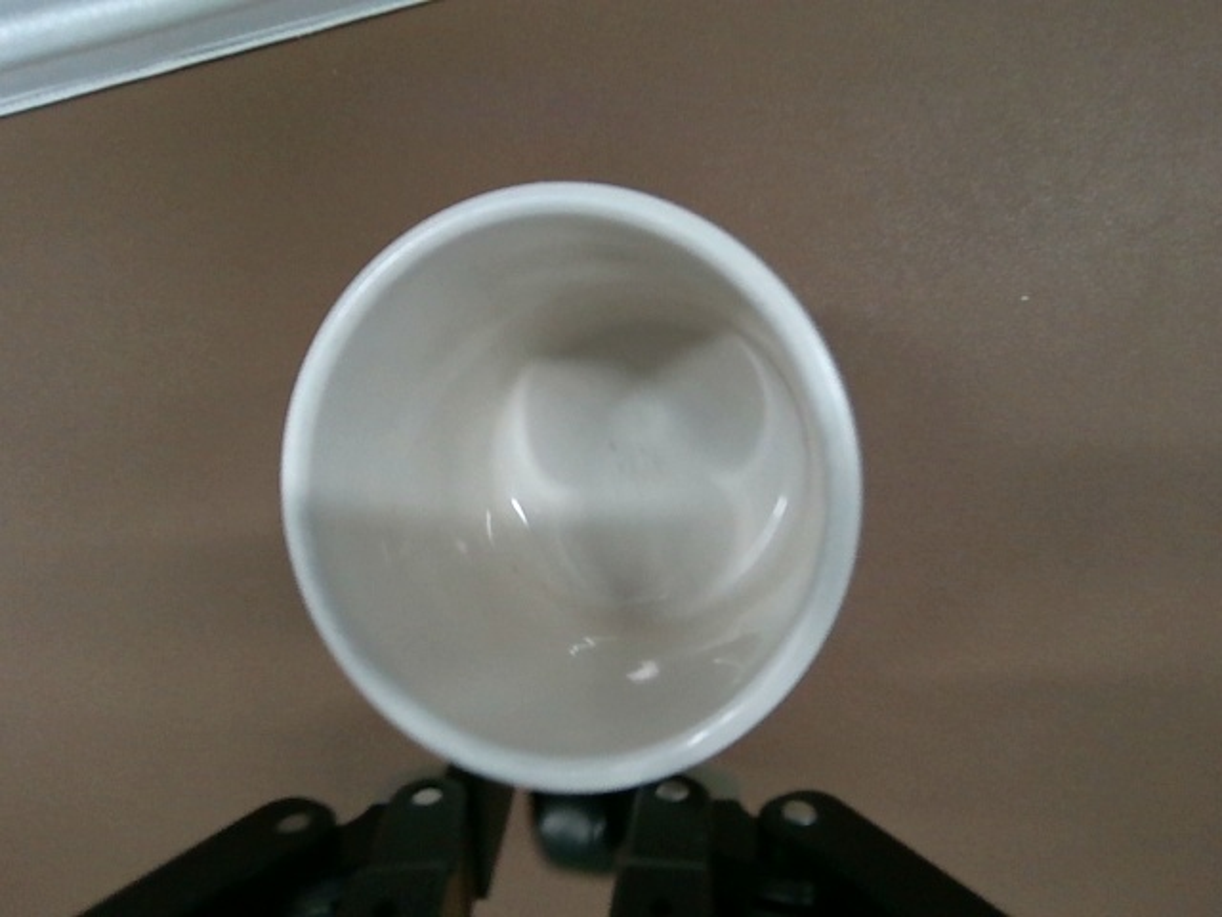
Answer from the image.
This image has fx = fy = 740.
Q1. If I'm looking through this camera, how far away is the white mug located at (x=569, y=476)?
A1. The depth is 19.6cm.

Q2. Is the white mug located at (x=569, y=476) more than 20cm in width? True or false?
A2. False

